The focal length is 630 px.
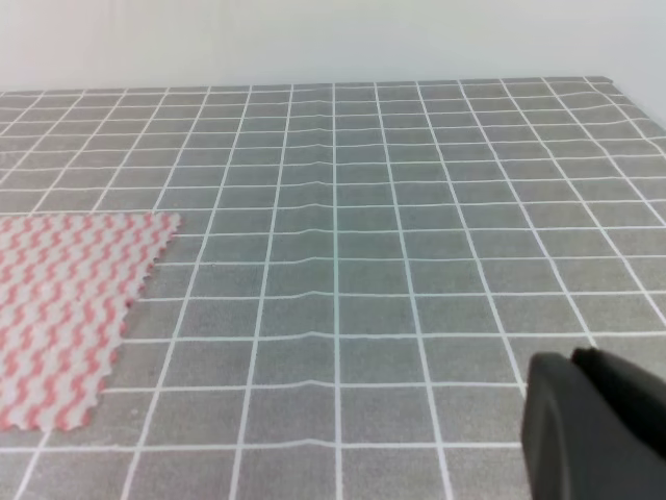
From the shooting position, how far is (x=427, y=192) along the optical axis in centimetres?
50.9

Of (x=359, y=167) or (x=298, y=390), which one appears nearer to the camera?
(x=298, y=390)

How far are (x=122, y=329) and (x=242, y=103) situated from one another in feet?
1.26

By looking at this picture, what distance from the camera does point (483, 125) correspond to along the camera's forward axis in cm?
62.1

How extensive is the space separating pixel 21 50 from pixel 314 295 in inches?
20.75

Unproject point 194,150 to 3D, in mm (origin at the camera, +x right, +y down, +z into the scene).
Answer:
(-119, -110, 590)

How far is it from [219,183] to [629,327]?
32.8 cm

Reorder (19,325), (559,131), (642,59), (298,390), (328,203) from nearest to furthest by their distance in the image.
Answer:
(298,390) < (19,325) < (328,203) < (559,131) < (642,59)

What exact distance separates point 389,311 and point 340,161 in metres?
0.22

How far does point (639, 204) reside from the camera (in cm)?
48.2

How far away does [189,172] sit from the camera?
0.55m

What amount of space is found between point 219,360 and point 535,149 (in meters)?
0.37

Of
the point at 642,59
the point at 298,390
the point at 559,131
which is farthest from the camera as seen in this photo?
the point at 642,59

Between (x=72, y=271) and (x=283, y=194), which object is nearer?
(x=72, y=271)

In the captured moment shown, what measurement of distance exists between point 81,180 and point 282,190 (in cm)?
17.4

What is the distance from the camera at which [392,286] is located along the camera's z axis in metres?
0.40

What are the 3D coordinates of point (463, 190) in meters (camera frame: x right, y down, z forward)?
(0.114, -0.063, 0.511)

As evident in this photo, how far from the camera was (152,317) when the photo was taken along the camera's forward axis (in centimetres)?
38.4

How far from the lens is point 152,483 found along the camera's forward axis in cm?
28.4

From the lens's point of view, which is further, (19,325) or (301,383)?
(19,325)

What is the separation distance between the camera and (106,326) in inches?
14.81

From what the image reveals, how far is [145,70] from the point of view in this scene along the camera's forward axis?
72.9 cm

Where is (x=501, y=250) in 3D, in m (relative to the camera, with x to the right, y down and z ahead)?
(0.123, -0.012, 0.435)
